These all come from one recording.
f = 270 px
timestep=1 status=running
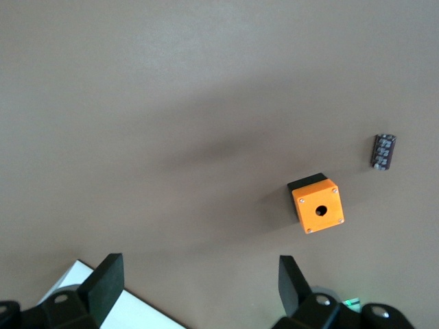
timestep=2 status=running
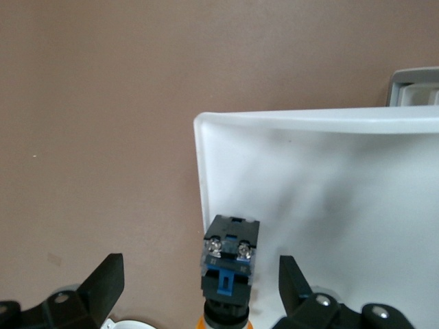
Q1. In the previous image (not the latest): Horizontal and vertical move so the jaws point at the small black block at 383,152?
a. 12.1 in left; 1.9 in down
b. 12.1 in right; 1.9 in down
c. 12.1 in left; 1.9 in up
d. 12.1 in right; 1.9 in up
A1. d

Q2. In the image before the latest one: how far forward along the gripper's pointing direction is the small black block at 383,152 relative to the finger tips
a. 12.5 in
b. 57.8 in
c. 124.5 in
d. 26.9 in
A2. a

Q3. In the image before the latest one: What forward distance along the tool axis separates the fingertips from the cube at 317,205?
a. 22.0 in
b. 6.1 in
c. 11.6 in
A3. c

